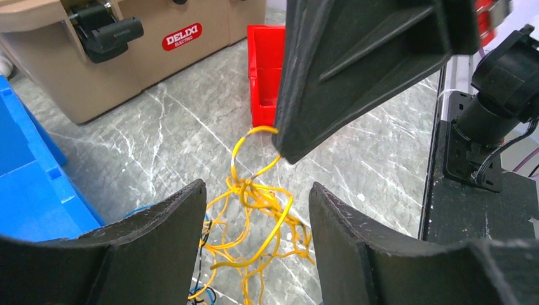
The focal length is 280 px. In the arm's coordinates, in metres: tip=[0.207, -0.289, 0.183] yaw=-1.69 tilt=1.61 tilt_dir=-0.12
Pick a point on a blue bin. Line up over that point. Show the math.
Blue bin: at (47, 213)
Where the gripper would land: (258, 282)
Error right in the image ~ -0.240 m
Error up in the image ~ 0.066 m
Image right, in the arm's axes = (cos(yaw), sin(yaw)) = (cos(-1.69), sin(-1.69)) = (-0.119, -0.993)
Image up, in the arm's axes = (-sin(yaw), cos(yaw)) = (0.993, -0.119)
Move = error right * image right + error up * image up = -0.240 * (-0.119, -0.993) + 0.066 * (0.993, -0.119) = (0.094, 0.230) m
Target = tip + move = (0.207, -0.289) + (0.094, 0.230) = (0.301, -0.059) m
Length of the move = sqrt(0.094**2 + 0.230**2) = 0.248 m
Already lined up (within 0.02 m)? 0.248 >= 0.02, so no
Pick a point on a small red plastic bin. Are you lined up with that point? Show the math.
Small red plastic bin: at (264, 35)
Where the gripper would land: (258, 282)
Error right in the image ~ -0.001 m
Error up in the image ~ 0.358 m
Image right, in the arm's axes = (cos(yaw), sin(yaw)) = (cos(-1.69), sin(-1.69)) = (-0.119, -0.993)
Image up, in the arm's axes = (-sin(yaw), cos(yaw)) = (0.993, -0.119)
Move = error right * image right + error up * image up = -0.001 * (-0.119, -0.993) + 0.358 * (0.993, -0.119) = (0.356, -0.042) m
Target = tip + move = (0.207, -0.289) + (0.356, -0.042) = (0.563, -0.331) m
Length of the move = sqrt(0.356**2 + (-0.042)**2) = 0.358 m
Lined up (within 0.02 m)? 0.358 >= 0.02, so no
